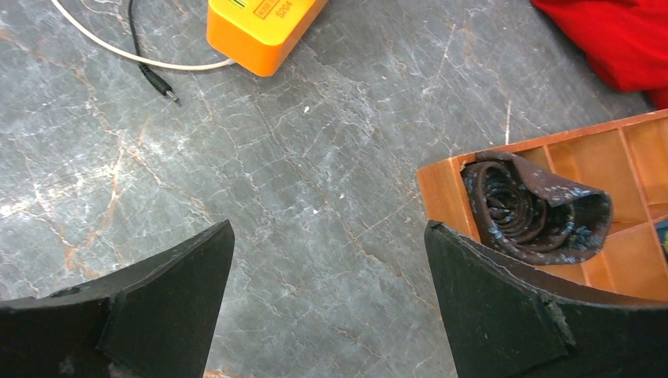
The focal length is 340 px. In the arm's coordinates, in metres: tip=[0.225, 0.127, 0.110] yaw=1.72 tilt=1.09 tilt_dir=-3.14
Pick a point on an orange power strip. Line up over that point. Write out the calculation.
Orange power strip: at (256, 27)
Going straight down, the gripper lands at: (292, 237)
Gap right in the image ≈ -0.034 m
Gap up in the image ≈ 0.115 m
Image right, in the arm's axes = (cos(yaw), sin(yaw)) = (cos(1.72), sin(1.72)) = (-0.149, 0.989)
Image up, in the arm's axes = (-sin(yaw), cos(yaw)) = (-0.989, -0.149)
Move = gap right * image right + gap up * image up = -0.034 * (-0.149, 0.989) + 0.115 * (-0.989, -0.149) = (-0.109, -0.051) m
Goal = tip + move = (0.225, 0.127) + (-0.109, -0.051) = (0.116, 0.076) m
Length of the move = sqrt((-0.109)^2 + (-0.051)^2) = 0.120 m
Lined up already (within 0.02 m)? 0.120 >= 0.02, so no
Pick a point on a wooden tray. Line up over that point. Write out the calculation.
Wooden tray: at (608, 155)
Going straight down, the gripper lands at: (292, 237)
Gap right in the image ≈ 0.271 m
Gap up in the image ≈ 0.073 m
Image right, in the arm's axes = (cos(yaw), sin(yaw)) = (cos(1.72), sin(1.72)) = (-0.149, 0.989)
Image up, in the arm's axes = (-sin(yaw), cos(yaw)) = (-0.989, -0.149)
Move = gap right * image right + gap up * image up = 0.271 * (-0.149, 0.989) + 0.073 * (-0.989, -0.149) = (-0.113, 0.257) m
Goal = tip + move = (0.225, 0.127) + (-0.113, 0.257) = (0.112, 0.384) m
Length of the move = sqrt((-0.113)^2 + 0.257^2) = 0.281 m
Lined up already (within 0.02 m)? 0.281 >= 0.02, so no
